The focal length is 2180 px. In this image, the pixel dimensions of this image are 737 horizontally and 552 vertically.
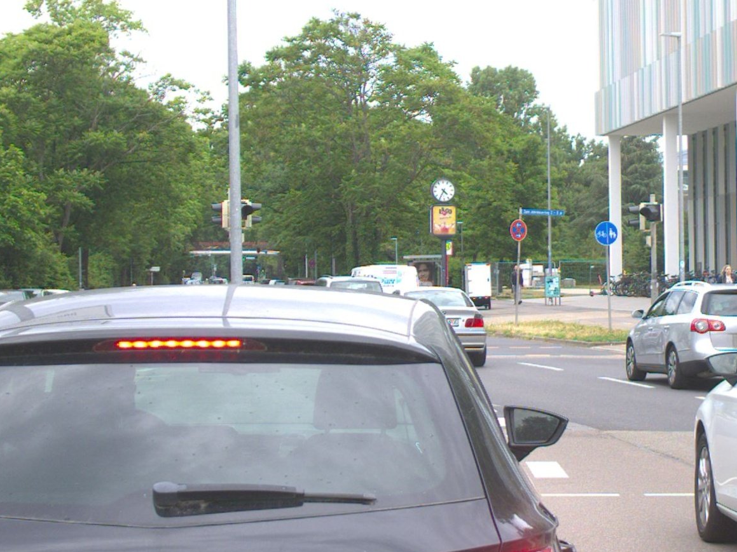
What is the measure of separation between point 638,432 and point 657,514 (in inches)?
293

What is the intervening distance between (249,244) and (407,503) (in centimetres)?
3788

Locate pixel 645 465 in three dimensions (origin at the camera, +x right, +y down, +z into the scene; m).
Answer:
(2.20, 1.50, 17.27)

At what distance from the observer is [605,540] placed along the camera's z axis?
481 inches

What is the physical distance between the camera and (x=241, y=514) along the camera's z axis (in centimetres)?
407

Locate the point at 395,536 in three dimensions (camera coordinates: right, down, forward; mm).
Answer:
(52, 490, 4119)

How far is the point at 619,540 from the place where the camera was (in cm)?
1221

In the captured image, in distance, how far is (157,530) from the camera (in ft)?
13.5

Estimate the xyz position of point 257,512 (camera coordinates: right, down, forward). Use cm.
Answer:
(-21, 44, 413)

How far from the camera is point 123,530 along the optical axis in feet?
13.6

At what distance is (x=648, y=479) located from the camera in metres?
16.1

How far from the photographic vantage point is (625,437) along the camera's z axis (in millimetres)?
20109

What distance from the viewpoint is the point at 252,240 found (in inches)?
1827

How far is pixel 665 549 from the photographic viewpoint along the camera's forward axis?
39.1 ft
